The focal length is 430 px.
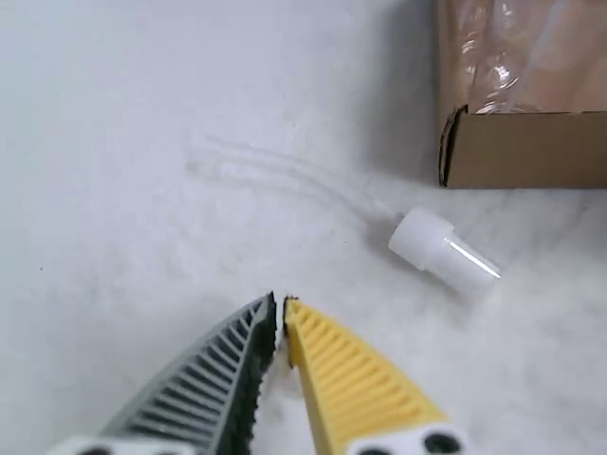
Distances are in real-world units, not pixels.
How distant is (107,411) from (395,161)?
0.165 m

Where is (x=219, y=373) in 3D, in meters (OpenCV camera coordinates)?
(-0.019, 0.032, 0.096)

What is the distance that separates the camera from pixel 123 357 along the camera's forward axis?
183 mm

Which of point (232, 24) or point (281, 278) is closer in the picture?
point (281, 278)

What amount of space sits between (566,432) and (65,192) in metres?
0.249

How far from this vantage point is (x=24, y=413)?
18.0 cm

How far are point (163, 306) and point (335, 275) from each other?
7.8cm

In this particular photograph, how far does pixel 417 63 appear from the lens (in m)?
0.228

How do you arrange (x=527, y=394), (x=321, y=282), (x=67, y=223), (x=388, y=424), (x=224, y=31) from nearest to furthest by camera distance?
(x=388, y=424)
(x=527, y=394)
(x=321, y=282)
(x=67, y=223)
(x=224, y=31)

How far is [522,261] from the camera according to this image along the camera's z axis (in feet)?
0.565

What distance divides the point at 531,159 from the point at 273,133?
0.121 metres

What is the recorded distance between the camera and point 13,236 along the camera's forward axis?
0.734ft

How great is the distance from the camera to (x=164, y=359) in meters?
0.180

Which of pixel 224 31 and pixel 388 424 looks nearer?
pixel 388 424

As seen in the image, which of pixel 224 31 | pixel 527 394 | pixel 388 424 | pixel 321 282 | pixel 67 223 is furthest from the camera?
pixel 224 31

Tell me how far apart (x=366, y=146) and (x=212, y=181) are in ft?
0.259

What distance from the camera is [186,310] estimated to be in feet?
0.616

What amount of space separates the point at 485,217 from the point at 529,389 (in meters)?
0.069

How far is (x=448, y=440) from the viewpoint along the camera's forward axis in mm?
76

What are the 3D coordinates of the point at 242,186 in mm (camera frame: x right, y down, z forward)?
(-31, -22, 212)

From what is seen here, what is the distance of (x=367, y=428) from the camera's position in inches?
3.23

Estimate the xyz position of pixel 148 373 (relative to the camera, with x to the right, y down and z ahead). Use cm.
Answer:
(-6.5, 6.0, 17.8)

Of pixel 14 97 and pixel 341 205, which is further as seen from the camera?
pixel 14 97
